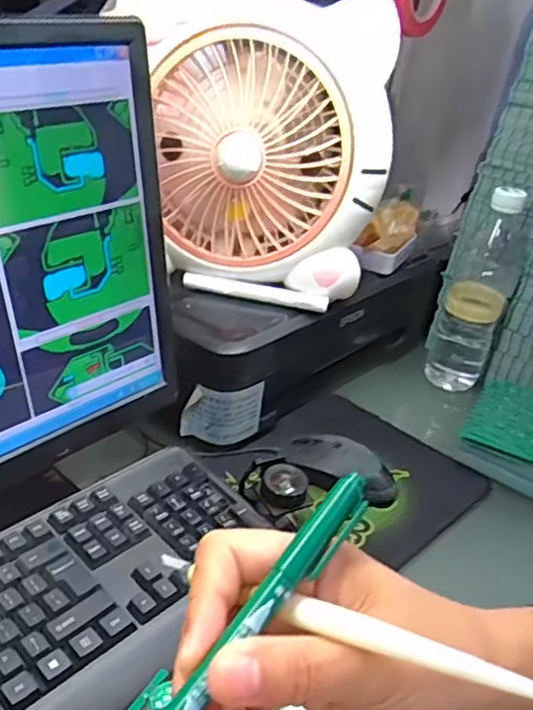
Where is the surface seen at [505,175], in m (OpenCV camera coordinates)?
(0.258, -0.191, 0.747)

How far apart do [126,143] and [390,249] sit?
35.8 cm

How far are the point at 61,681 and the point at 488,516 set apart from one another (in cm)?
41.9

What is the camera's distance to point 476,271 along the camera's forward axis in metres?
0.744

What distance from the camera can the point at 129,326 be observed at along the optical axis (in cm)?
52.3

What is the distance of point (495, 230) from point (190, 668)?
62.5 cm

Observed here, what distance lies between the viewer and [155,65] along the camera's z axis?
1.878ft

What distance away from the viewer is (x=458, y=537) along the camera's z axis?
0.617 m

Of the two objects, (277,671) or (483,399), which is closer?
(277,671)

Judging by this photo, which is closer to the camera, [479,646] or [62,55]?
[479,646]

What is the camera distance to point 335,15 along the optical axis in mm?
575

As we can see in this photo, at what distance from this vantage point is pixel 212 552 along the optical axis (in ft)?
0.707

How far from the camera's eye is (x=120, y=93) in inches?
18.37

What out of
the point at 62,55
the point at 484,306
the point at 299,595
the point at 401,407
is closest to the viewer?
the point at 299,595

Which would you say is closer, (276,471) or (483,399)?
(276,471)

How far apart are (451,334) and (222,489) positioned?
35.5 cm

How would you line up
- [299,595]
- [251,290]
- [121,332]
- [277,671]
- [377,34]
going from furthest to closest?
1. [251,290]
2. [377,34]
3. [121,332]
4. [299,595]
5. [277,671]

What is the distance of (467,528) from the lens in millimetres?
616

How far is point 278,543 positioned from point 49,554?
0.279 metres

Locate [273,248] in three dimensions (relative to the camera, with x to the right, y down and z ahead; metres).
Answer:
(0.006, -0.100, 0.632)

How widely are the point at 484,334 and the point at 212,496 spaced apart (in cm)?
38.9

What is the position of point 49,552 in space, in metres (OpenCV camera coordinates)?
(-0.157, 0.142, 0.440)

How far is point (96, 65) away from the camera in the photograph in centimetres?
44.9
